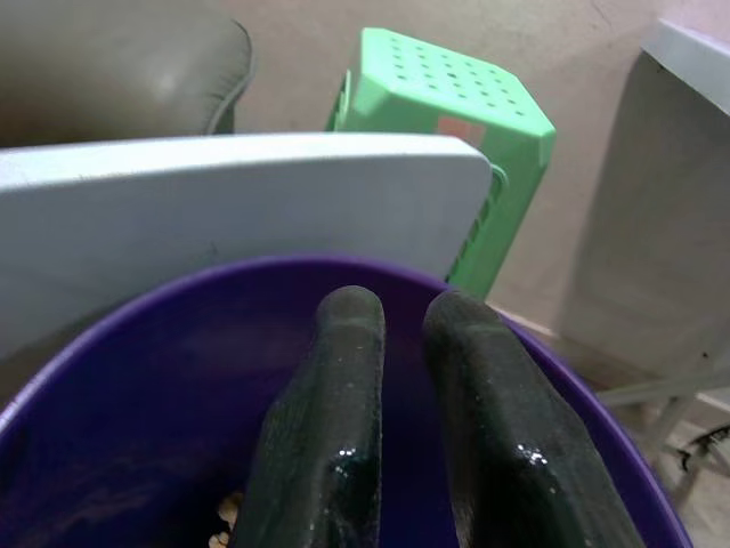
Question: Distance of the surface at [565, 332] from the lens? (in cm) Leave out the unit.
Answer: 105.7

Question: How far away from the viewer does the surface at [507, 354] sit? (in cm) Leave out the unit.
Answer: 7.1

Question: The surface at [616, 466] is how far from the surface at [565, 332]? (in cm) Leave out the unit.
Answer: 90.0

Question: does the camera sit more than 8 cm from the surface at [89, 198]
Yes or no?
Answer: yes

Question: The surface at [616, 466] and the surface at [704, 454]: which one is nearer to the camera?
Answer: surface at [616, 466]

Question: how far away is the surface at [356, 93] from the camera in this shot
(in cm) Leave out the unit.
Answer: 49.6

